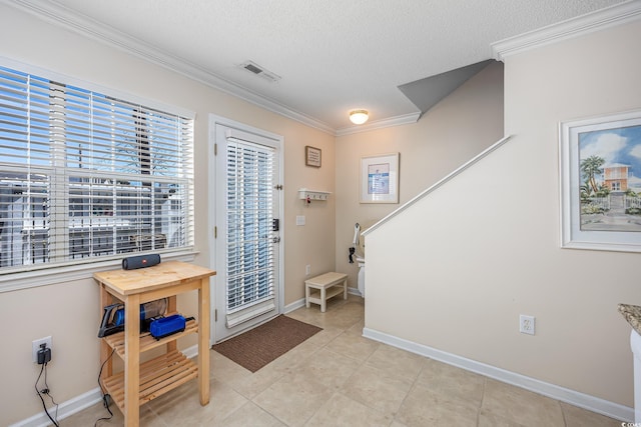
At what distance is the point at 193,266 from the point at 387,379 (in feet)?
5.45

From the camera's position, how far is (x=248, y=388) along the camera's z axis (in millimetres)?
1914

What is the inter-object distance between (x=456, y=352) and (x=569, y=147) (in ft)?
5.59

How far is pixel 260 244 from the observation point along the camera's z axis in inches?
118

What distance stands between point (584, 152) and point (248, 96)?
279 centimetres

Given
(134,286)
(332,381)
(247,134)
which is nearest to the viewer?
(134,286)

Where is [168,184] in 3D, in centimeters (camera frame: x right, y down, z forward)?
(-124, -24, 219)

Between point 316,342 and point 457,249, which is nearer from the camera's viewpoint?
point 457,249

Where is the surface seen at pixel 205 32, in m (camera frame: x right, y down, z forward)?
(-0.80, -1.26, 1.86)

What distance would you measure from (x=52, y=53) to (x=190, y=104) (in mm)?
855

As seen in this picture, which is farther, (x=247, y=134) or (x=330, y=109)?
(x=330, y=109)

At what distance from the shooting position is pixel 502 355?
1.98 m

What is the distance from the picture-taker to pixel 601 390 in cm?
168

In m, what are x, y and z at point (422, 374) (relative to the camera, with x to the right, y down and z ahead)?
(0.78, 1.23, 2.05)

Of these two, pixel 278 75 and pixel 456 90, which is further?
pixel 456 90

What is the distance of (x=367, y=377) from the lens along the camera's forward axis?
2.02m

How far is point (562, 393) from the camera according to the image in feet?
5.82

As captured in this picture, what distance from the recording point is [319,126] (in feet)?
12.5

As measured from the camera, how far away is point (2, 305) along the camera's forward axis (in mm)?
1466

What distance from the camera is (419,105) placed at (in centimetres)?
322

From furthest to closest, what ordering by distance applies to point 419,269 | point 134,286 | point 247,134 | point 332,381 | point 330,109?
point 330,109 → point 247,134 → point 419,269 → point 332,381 → point 134,286

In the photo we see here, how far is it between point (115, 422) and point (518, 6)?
3503 mm

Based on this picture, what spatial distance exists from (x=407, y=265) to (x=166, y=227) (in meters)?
2.07
